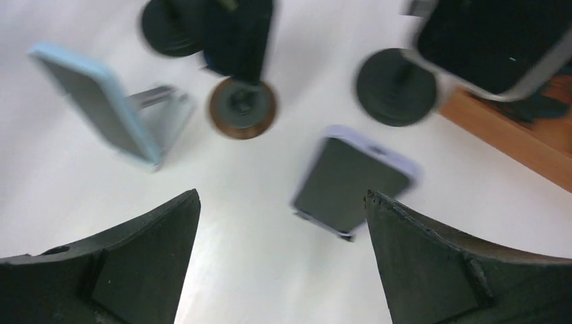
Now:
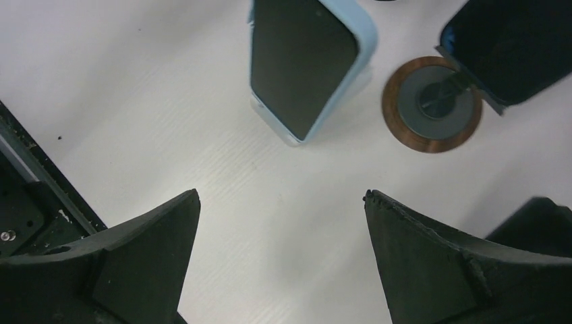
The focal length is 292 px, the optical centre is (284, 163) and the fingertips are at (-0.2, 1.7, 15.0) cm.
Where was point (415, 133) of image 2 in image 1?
[236, 128]
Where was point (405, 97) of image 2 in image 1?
[221, 108]
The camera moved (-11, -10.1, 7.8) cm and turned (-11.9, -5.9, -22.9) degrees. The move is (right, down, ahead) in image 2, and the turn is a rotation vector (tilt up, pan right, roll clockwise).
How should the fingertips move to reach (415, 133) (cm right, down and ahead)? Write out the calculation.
In image 1: (236, 128)
Lens distortion: small
Corrected for the turn = (236, 128) rotated by (11.9, 5.9, 22.9) degrees = (295, 55)
Disparity in x = 295 - 415 = -120 px
Pixels from centre = 295 - 284 = 11 px
Depth = (focal length · move right - pixels from centre · move ahead) / disparity = (292 · (-11) - 11 · 7.8) / (-120) = (-3212 - 85.8) / (-120) = -3297.8 / (-120) = 27.5 cm
Right of the camera = (x - centre x) · depth / focal length = (415 - 284) · 27.5 / 292 = 12.3 cm
Down from the camera = (y - centre y) · depth / focal length = (133 - 163) · 27.5 / 292 = -2.8 cm
From the fingertips = (right, down, depth) - fingertips = (12.3, -2.8, 27.5) - (-0.2, 1.7, 15.0) = (12.5, -4.5, 12.5) cm
Between the fingers? no
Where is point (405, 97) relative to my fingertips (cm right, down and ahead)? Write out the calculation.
In image 1: (221, 108)
Lens distortion: small
Corrected for the turn = (221, 108) rotated by (11.9, 5.9, 22.9) degrees = (288, 28)
Disparity in x = 288 - 405 = -117 px
Pixels from centre = 288 - 284 = 4 px
Depth = (focal length · move right - pixels from centre · move ahead) / disparity = (292 · (-11) - 4 · 7.8) / (-117) = (-3212 - 31.2) / (-117) = -3243.2 / (-117) = 27.7 cm
Right of the camera = (x - centre x) · depth / focal length = (405 - 284) · 27.7 / 292 = 11.5 cm
Down from the camera = (y - centre y) · depth / focal length = (97 - 163) · 27.7 / 292 = -6.3 cm
From the fingertips = (right, down, depth) - fingertips = (11.5, -6.3, 27.7) - (-0.2, 1.7, 15.0) = (11.7, -8.0, 12.7) cm
Between the fingers? no
